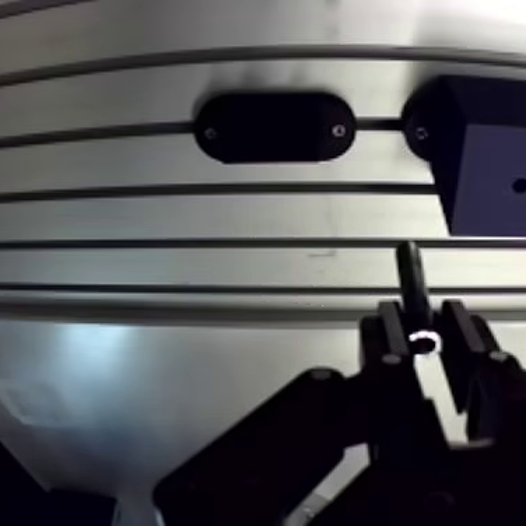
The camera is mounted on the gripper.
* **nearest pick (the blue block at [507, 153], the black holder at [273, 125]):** the blue block
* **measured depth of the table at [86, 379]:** 516 millimeters
